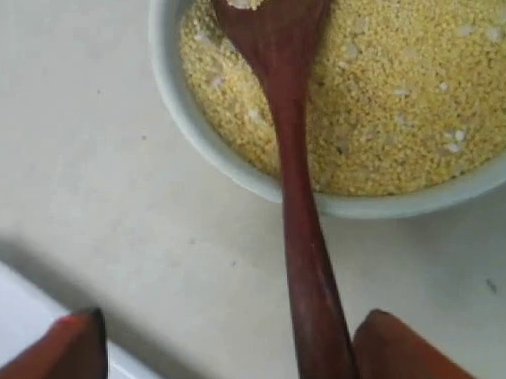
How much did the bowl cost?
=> I can't tell the bowl's price from the photo.
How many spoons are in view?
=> One spoon.
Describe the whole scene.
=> A dark reddish-brown spoon rests across the rim of a pale round bowl filled with small yellow grains and some whitish bits. The bowl sits on a light surface, with part of a white object in the lower left corner. Blurry dark shapes, probably the gripper's fingers, show along the bottom edge.
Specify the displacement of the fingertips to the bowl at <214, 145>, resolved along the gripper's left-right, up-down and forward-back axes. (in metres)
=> 0.006 left; 0.041 up; 0.037 forward
